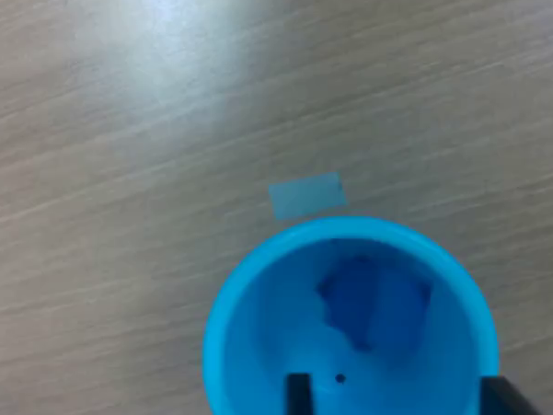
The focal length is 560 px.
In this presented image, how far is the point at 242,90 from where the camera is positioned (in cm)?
25.6

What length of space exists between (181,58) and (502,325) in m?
0.19

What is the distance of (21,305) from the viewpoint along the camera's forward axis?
0.27 m

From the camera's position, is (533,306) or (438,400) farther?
(533,306)

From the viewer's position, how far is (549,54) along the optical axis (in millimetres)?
247

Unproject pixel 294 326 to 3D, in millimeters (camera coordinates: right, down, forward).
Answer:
(9, 55, 261)

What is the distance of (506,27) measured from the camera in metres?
0.25

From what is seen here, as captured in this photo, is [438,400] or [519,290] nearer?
[438,400]

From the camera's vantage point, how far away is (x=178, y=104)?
0.846 ft

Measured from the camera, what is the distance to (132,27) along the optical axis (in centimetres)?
25.5

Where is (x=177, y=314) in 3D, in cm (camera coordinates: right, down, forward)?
(-4.7, 5.1, 26.9)

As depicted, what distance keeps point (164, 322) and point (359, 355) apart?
9.4cm

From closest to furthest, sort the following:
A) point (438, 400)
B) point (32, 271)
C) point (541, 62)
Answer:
point (438, 400), point (541, 62), point (32, 271)

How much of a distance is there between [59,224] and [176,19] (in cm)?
10.9

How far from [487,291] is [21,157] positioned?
224mm

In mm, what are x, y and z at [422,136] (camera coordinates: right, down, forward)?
(66, -32, 254)

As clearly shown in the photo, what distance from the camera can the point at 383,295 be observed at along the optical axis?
10.08 inches

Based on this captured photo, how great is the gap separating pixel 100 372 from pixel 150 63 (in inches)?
5.85

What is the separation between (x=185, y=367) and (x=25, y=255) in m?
0.09

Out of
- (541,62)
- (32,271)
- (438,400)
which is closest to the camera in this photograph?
(438,400)

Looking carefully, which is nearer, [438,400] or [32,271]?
[438,400]

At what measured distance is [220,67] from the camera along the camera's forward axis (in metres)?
0.26

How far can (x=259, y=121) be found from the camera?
0.26 metres
